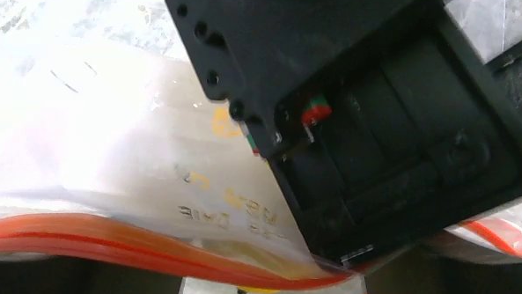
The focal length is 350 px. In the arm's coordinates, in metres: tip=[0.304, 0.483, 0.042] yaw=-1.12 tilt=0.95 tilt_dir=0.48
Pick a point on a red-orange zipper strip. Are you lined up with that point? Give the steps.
Red-orange zipper strip: pixel (130, 245)
Going straight down, the gripper lands at: (279, 181)
Gap right in the image ≈ -0.028 m
Gap up in the image ≈ -0.012 m
Image right, in the arm's axes = (cos(yaw), sin(yaw)) = (cos(-1.12), sin(-1.12)) = (0.436, -0.900)
Image up, in the arm's axes = (-sin(yaw), cos(yaw)) = (0.900, 0.436)
Move = gap right * image right + gap up * image up = -0.028 * (0.436, -0.900) + (-0.012) * (0.900, 0.436) = (-0.023, 0.020) m
Goal = tip + move = (0.304, 0.483) + (-0.023, 0.020) = (0.281, 0.503) m
Length of the move = sqrt((-0.023)^2 + 0.020^2) = 0.030 m
Lined up (within 0.02 m)? 0.030 >= 0.02, so no
